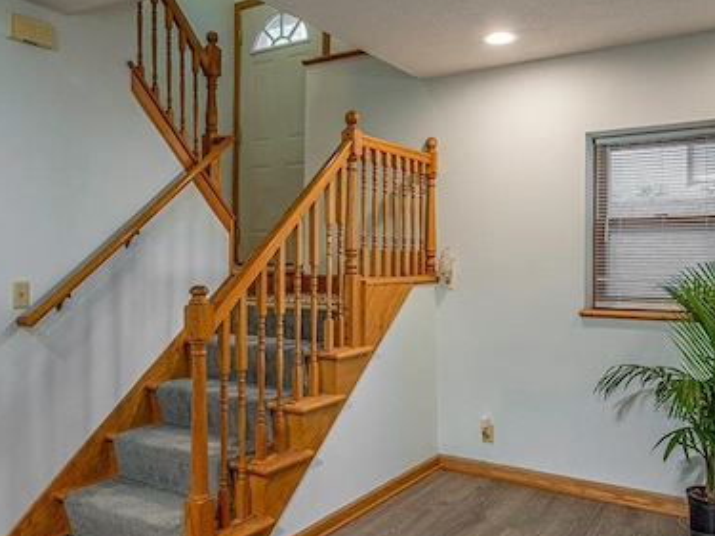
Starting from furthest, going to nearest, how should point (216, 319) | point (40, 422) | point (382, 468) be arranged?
point (382, 468) → point (40, 422) → point (216, 319)

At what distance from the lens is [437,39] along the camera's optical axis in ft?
11.1

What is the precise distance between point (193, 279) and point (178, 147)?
756 mm

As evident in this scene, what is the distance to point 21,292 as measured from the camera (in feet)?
9.53

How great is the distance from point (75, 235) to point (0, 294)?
0.45 metres

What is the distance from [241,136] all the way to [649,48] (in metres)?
2.96

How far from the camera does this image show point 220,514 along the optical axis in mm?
2581

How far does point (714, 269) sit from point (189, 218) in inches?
111

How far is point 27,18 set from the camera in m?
2.93

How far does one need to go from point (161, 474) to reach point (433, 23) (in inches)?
98.7

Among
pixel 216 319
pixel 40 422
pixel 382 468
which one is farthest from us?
pixel 382 468

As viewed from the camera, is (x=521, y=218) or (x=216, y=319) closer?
(x=216, y=319)

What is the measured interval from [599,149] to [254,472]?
99.8 inches

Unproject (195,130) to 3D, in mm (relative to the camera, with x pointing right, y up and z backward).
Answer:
(-963, 811, -3882)

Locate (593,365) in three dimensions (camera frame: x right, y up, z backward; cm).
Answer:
(131, -54, -357)

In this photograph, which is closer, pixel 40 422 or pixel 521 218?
pixel 40 422

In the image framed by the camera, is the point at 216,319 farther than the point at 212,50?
No

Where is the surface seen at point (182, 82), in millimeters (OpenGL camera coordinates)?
(-1007, 1057, -3760)

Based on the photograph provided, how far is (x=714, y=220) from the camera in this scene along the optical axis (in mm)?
3336

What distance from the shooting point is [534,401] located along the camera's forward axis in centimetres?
376

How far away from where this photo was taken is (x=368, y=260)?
11.7ft

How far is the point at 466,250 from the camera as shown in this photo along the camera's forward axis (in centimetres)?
399

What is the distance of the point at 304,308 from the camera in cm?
366
